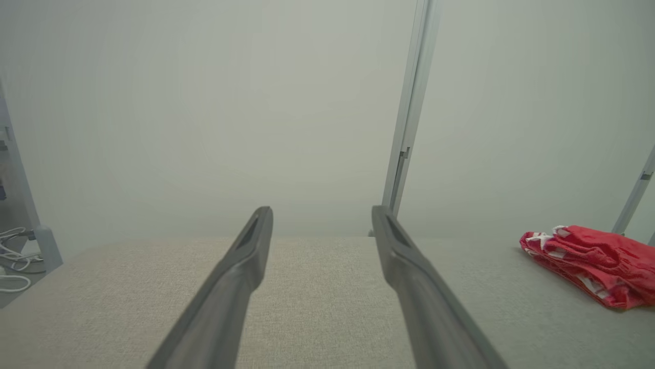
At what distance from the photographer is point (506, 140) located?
2.497 ft

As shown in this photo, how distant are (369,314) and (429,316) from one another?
250 millimetres

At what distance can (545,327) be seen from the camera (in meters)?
0.284

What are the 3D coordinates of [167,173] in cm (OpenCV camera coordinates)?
(-40.8, -5.8, 63.2)

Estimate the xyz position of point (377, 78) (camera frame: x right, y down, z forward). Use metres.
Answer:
(0.130, -0.305, 0.642)

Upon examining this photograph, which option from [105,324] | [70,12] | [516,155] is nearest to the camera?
[105,324]

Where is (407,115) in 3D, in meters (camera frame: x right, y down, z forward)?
(0.225, -0.227, 0.696)

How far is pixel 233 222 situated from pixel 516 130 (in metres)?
0.896

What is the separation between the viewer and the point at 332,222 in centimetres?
76.0

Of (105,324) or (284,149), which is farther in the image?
(284,149)

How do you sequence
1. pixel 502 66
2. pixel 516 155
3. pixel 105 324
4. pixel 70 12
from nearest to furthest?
pixel 105 324 < pixel 70 12 < pixel 502 66 < pixel 516 155

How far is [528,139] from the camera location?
2.522 ft

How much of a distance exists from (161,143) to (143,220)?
22.2cm

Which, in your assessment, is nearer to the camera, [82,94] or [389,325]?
[389,325]

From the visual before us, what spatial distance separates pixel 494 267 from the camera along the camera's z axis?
403mm

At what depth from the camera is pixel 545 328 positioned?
0.926 feet

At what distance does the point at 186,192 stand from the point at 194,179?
0.141ft

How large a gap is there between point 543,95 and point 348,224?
2.323 ft

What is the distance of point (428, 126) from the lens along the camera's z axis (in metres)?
0.714

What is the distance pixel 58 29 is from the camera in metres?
0.490

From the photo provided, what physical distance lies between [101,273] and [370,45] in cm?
69.6

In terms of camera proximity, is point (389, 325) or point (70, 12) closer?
point (389, 325)

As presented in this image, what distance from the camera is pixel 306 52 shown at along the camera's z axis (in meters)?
0.594
